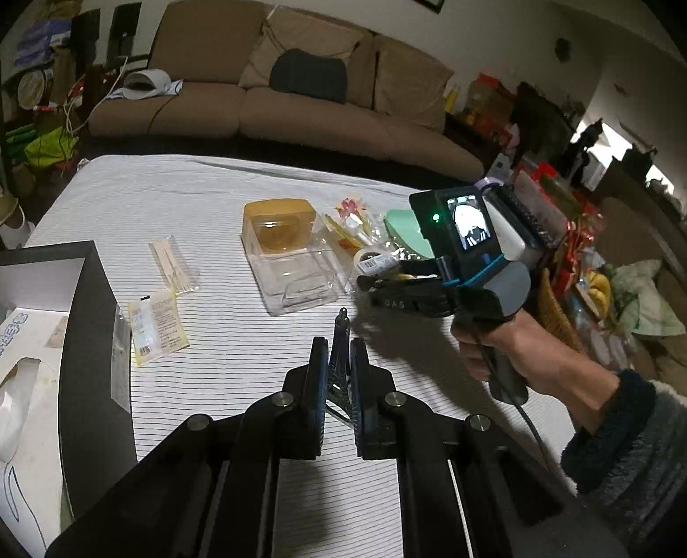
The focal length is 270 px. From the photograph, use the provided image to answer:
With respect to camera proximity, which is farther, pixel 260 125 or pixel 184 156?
pixel 260 125

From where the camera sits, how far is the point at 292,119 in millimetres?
859

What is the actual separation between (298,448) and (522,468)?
6.2cm

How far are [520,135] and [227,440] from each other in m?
2.715

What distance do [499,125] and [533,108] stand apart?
0.515m

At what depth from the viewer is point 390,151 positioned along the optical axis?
1054 millimetres

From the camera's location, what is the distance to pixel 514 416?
0.938 ft

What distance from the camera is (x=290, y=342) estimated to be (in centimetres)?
27.0

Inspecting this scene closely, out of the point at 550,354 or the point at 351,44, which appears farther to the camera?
the point at 351,44

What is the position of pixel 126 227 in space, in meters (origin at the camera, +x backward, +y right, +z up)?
(-0.283, -0.294, 0.069)

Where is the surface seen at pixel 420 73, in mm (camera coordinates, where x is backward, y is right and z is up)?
(-1264, 470, 1232)

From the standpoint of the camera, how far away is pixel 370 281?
30.9cm

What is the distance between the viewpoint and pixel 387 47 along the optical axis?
1137mm

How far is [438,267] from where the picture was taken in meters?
0.218

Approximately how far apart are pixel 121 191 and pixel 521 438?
0.692 metres

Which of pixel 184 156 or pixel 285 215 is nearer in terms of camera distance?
pixel 285 215

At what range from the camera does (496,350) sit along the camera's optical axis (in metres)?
0.215

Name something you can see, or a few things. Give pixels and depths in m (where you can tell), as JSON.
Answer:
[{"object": "brown sofa", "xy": [268, 111], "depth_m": 0.833}, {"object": "amber lid", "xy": [279, 218], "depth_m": 0.315}, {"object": "small dark metal bottle opener", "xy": [339, 360]}, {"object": "black box", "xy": [95, 329]}, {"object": "counter", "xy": [233, 346], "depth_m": 0.244}, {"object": "yellow sachet", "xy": [160, 324], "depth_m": 0.226}]
